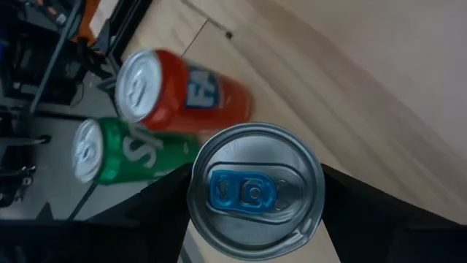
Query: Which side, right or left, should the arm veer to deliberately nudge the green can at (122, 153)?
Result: left
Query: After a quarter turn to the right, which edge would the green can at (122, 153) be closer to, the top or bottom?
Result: top
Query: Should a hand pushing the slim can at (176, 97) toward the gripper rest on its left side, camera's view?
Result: yes
